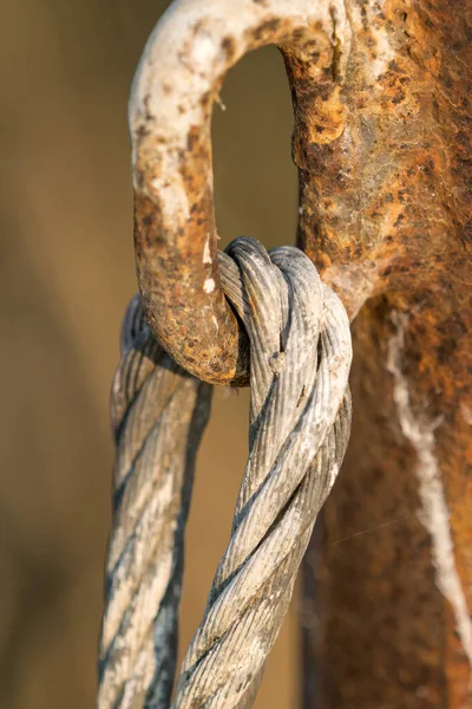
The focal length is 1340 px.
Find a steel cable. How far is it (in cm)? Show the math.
Position in the image: (262, 501)
Opposite edges: (159, 707), (290, 249)
Apparent size = sqrt((290 - 159)^2 + (707 - 249)^2) = 476 px
Actual size: about 8.1 cm
Distance = focal length * actual size / apparent size = 1340 * 8.1 / 476 = 22.8 cm
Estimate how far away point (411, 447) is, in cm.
27.0
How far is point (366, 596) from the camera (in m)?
0.287
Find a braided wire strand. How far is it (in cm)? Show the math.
Position in the image: (146, 516)
Opposite edges: (136, 297), (136, 708)
Apparent size = 708 - 297 = 411 px
Actual size: about 7.9 cm
Distance = focal length * actual size / apparent size = 1340 * 7.9 / 411 = 25.8 cm
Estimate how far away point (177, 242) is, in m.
0.214
